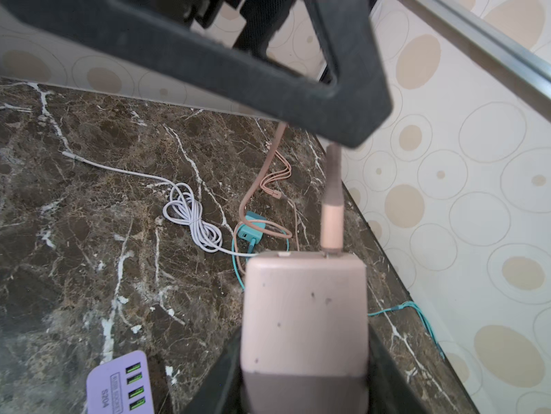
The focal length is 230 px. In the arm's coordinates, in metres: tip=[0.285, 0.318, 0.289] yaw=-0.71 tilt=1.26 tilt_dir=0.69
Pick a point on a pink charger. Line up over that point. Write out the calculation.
Pink charger: at (303, 308)
Spot straight below the gripper: (302, 336)
Offset right in the picture ≈ -0.014 m
Offset up in the picture ≈ -0.001 m
Picture right, in the arm's axes = (cos(yaw), sin(yaw)) = (cos(-0.71), sin(-0.71)) = (0.758, -0.652)
Picture up, in the arm's axes = (-sin(yaw), cos(yaw)) = (0.652, 0.758)
Move = offset right × picture right + offset up × picture up = -0.014 × (0.758, -0.652) + (-0.001) × (0.652, 0.758) = (-0.011, 0.008) m
Target = tip + move = (0.285, 0.318) + (-0.011, 0.008) = (0.274, 0.326) m
Length of the move = √((-0.011)² + 0.008²) = 0.014 m
Lined up before the move (within 0.02 m)? 0.014 < 0.02, so yes
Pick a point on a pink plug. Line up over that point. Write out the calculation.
Pink plug: at (331, 222)
Spot straight below the gripper: (302, 336)
Offset right in the picture ≈ -0.010 m, after correcting for the viewing angle (in raw pixels, the point is right of the landing spot)
Offset up in the picture ≈ 0.022 m
Picture right, in the arm's axes = (cos(yaw), sin(yaw)) = (cos(-0.71), sin(-0.71)) = (0.758, -0.652)
Picture up, in the arm's axes = (-sin(yaw), cos(yaw)) = (0.652, 0.758)
Move = offset right × picture right + offset up × picture up = -0.010 × (0.758, -0.652) + 0.022 × (0.652, 0.758) = (0.007, 0.023) m
Target = tip + move = (0.285, 0.318) + (0.007, 0.023) = (0.292, 0.341) m
Length of the move = √(0.007² + 0.023²) = 0.024 m
Lined up before the move (within 0.02 m)? 0.024 ≥ 0.02, so no
